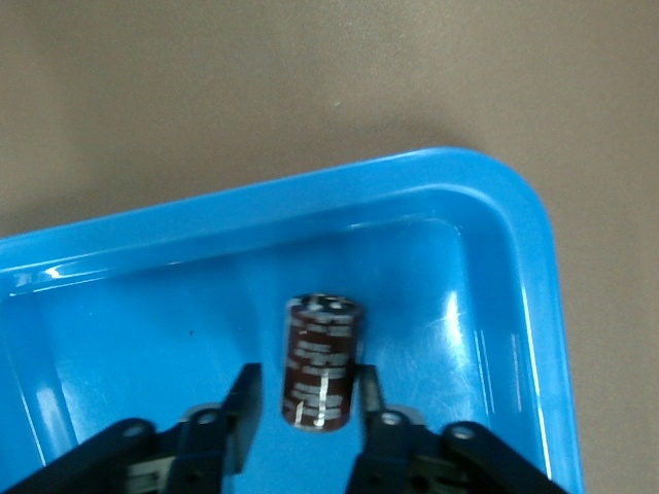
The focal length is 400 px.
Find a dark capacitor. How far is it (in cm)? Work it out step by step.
Pixel: (321, 360)
Endpoints: (308, 431), (327, 294)
Size in pixels = √((327 - 308)² + (431 - 294)²) = 138 px
Actual size ≈ 5.1 cm
Depth = focal length · actual size / size in pixels = 400 · 5.1 / 138 = 14.8 cm
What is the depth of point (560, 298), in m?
0.13
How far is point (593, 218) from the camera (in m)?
0.15
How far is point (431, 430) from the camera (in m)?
0.17
